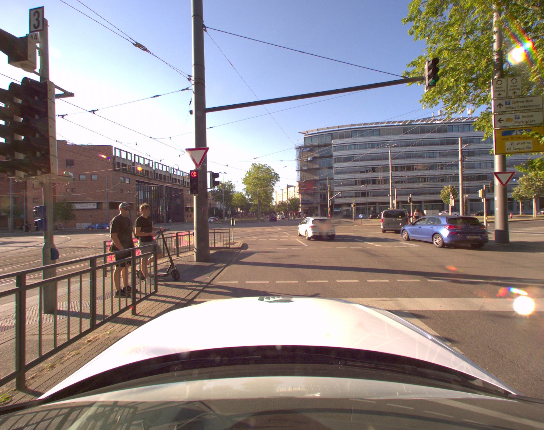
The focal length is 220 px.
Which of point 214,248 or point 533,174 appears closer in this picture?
point 214,248

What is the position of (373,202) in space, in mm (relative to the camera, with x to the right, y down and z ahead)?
(28130, -3390, 59448)

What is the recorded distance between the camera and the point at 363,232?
17.5 metres

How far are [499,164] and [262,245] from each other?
3031 inches

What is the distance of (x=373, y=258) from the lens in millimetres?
7421

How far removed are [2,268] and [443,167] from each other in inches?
2965

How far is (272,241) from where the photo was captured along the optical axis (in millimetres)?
12865

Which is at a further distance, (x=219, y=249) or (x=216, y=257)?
(x=219, y=249)

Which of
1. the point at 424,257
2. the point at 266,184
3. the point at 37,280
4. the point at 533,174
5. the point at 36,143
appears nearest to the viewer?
the point at 36,143

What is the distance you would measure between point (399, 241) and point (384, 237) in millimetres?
2080

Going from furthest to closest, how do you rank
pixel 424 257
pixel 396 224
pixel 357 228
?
pixel 357 228 > pixel 396 224 > pixel 424 257

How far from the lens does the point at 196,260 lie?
758cm

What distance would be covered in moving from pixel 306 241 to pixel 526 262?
8.48 m

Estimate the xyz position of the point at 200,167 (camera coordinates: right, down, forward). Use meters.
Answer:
(-2.52, -1.63, 7.53)

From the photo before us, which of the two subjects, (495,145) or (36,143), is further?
(495,145)

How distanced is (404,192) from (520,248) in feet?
181

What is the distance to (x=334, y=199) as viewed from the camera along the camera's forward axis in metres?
60.2

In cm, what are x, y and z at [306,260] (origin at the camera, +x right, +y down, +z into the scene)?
(117, 153, 728)

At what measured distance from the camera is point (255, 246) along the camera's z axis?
434 inches

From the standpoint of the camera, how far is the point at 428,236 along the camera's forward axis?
33.7 feet

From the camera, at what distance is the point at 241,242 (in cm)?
1205

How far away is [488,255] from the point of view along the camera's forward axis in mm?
7633

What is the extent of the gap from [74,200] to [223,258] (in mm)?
63840
